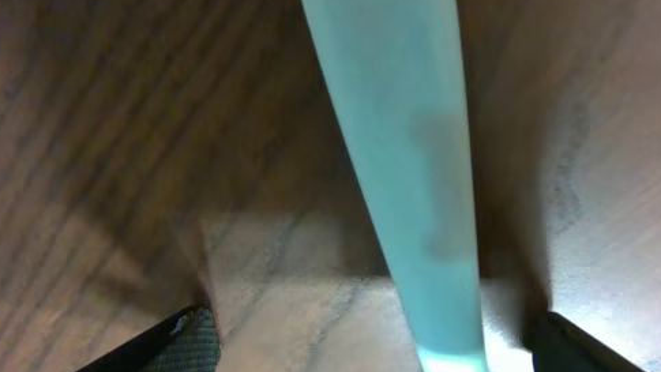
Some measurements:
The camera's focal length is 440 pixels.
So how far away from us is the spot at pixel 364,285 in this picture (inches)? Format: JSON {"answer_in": 3.5}
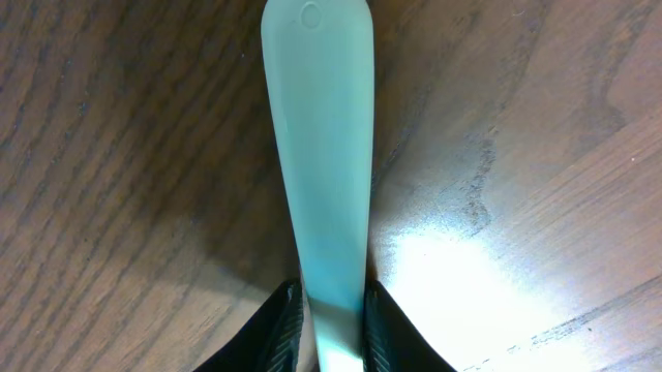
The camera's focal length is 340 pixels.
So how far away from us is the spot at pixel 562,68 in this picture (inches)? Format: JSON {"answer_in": 2.8}
